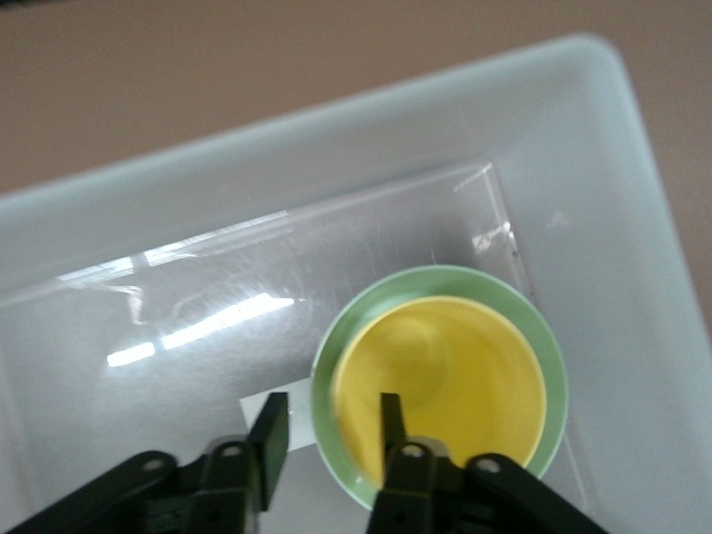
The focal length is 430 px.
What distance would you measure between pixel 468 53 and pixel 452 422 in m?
0.210

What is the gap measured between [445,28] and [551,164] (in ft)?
0.372

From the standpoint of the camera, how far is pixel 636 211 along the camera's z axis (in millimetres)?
162

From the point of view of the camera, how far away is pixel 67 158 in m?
0.238

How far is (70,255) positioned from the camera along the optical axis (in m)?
0.207

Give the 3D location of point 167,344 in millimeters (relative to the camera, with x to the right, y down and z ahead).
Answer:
(-106, 40, 236)

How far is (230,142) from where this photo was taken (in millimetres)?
144

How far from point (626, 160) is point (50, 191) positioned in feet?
0.665

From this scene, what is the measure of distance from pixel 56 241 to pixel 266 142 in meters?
0.107

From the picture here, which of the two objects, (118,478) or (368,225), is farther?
(368,225)

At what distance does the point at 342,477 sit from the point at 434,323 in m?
0.087

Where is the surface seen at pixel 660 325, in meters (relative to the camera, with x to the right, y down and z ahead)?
(0.119, 0.021, 0.168)

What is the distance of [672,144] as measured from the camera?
26.0cm

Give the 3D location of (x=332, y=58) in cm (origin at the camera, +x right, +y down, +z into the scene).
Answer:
(-1.6, -12.4, 25.0)

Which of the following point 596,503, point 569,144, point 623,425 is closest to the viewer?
point 569,144

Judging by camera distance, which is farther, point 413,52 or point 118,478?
point 413,52

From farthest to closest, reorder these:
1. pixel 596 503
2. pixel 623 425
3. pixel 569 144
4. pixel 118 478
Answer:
pixel 596 503
pixel 623 425
pixel 569 144
pixel 118 478

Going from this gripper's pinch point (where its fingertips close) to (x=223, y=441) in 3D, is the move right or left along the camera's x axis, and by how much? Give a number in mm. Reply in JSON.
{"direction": "left", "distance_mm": 29}

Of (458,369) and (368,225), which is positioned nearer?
(458,369)

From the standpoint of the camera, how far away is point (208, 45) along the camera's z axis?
24.6cm

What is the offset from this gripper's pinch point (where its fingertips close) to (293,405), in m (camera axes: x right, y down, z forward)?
(-0.027, 0.012, 0.075)

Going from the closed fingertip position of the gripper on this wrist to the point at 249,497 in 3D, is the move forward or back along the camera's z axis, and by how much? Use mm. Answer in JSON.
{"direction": "back", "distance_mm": 71}

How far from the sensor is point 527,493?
0.098 m

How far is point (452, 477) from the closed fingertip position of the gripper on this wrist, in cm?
6.3

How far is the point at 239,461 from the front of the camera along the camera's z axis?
11.3 centimetres

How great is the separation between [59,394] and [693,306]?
29.9cm

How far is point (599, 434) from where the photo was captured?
23.2 cm
